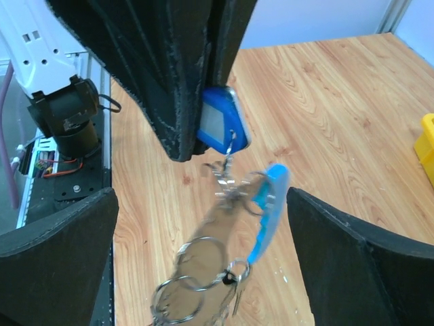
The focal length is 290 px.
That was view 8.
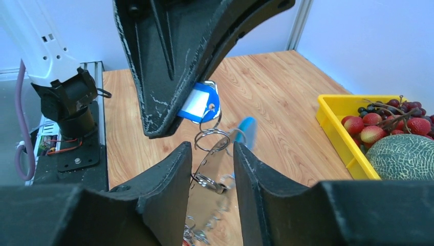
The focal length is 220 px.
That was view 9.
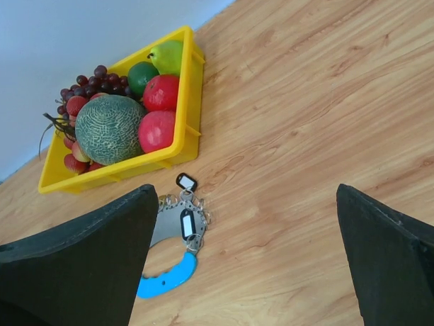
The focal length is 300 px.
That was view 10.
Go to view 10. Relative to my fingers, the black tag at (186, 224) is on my left.
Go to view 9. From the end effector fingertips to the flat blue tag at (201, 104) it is 4 centimetres.
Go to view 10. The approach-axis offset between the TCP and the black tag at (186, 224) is 12 centimetres.
